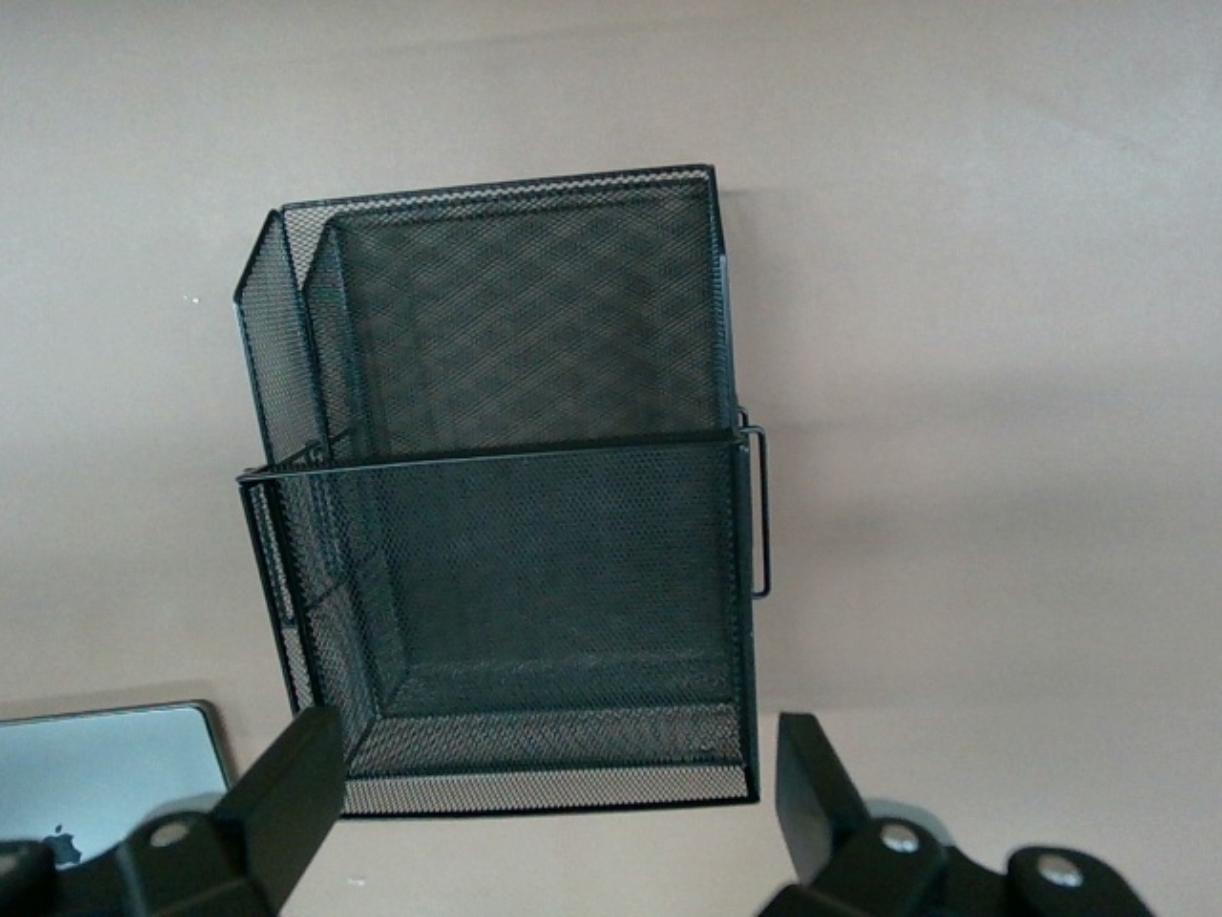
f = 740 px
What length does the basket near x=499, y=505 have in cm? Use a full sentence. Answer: Lengthwise, the basket near x=499, y=505 comes in at around 36.5 cm.
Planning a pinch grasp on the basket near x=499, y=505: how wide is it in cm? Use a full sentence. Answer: The basket near x=499, y=505 has a width of 25.2 cm.
